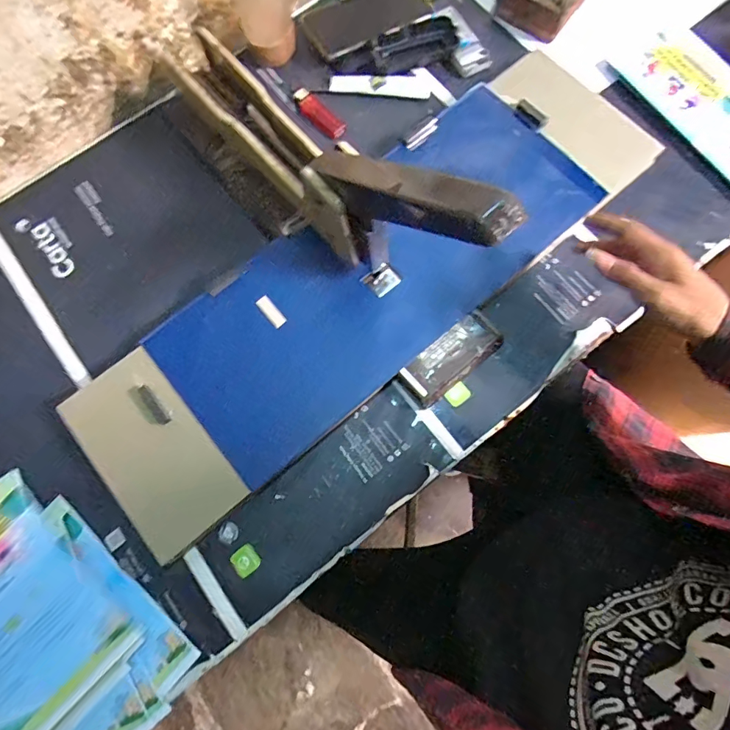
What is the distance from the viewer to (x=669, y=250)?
1.291 feet

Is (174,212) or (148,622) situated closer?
(148,622)

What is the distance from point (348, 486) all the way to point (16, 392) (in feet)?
1.322

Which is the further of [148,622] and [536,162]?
[536,162]

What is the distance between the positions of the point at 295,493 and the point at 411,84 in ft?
1.732

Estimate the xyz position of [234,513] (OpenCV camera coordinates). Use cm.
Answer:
(-13.7, 15.5, 46.9)

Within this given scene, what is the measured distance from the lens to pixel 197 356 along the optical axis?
489 mm

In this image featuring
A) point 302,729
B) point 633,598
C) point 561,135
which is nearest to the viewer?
point 633,598

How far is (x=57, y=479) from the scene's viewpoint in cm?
48.0

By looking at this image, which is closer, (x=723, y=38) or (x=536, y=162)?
(x=536, y=162)

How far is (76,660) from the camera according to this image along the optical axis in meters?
0.420

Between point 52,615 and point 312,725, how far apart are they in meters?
0.953

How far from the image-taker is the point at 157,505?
452 mm

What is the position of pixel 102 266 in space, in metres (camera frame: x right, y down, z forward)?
(-0.317, -0.119, 0.542)

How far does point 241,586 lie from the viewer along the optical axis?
452 millimetres

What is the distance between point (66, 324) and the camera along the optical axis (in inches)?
20.76

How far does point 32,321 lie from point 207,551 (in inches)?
13.83

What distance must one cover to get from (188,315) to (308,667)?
3.370 feet

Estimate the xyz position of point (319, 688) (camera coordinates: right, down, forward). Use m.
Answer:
(-0.115, 0.806, 1.118)

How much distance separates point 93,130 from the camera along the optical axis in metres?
0.594

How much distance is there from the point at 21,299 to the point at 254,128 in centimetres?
34.7

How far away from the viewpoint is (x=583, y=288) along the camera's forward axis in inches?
20.28

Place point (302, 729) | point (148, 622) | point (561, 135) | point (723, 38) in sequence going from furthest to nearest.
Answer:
point (302, 729), point (723, 38), point (561, 135), point (148, 622)
